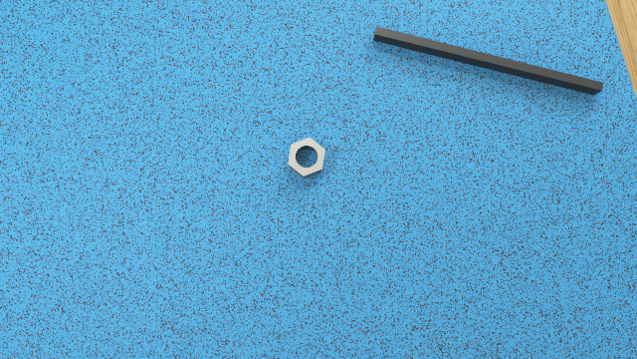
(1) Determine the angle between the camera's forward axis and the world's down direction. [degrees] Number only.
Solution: 9
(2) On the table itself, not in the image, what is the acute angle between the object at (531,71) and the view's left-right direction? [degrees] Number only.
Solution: 15
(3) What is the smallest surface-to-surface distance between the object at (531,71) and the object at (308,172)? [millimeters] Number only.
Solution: 118
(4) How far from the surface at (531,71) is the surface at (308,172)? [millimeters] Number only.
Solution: 232
